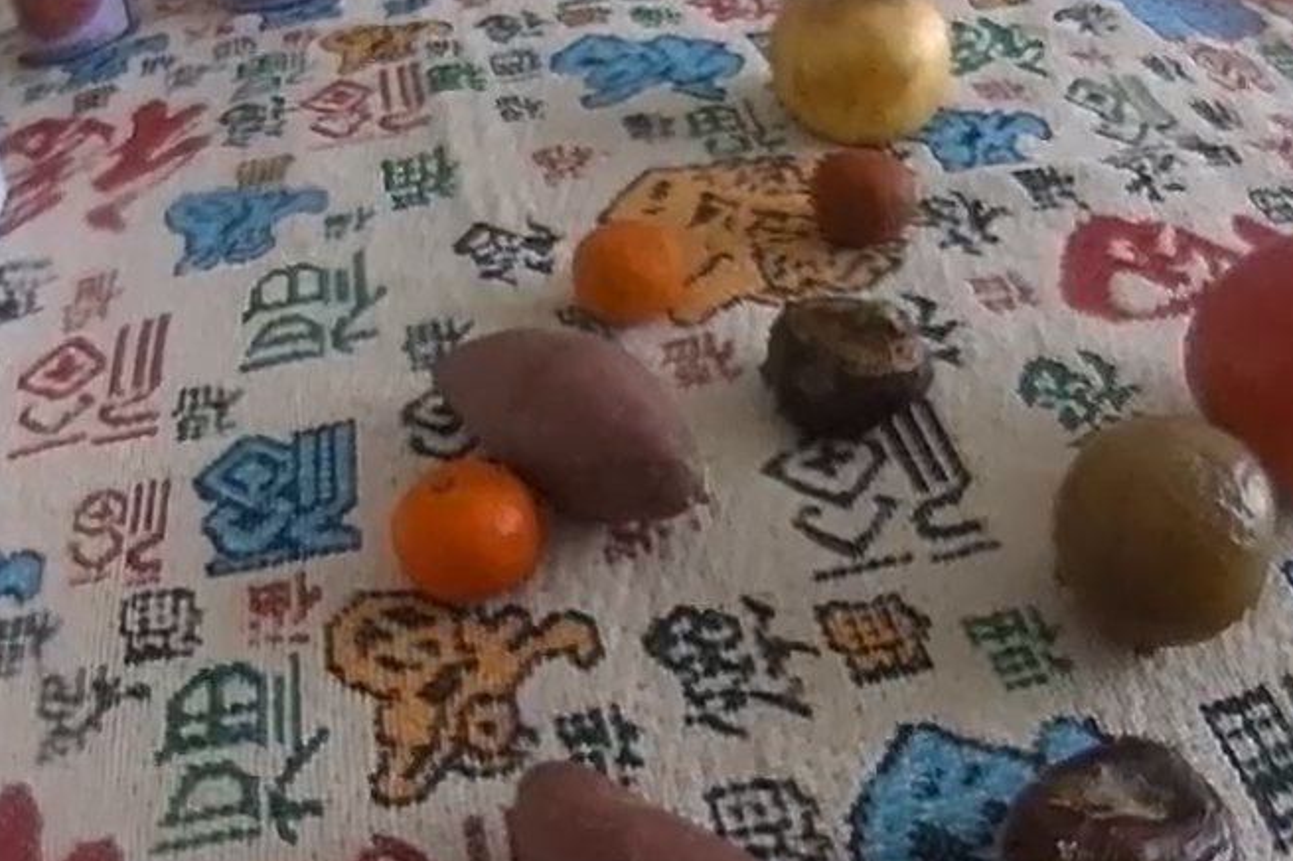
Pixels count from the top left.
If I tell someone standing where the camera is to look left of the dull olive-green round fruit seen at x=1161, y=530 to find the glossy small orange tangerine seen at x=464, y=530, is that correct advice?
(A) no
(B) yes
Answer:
(B) yes
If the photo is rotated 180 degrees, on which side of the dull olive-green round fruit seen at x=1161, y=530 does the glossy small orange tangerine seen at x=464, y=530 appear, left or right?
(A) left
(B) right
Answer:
(B) right
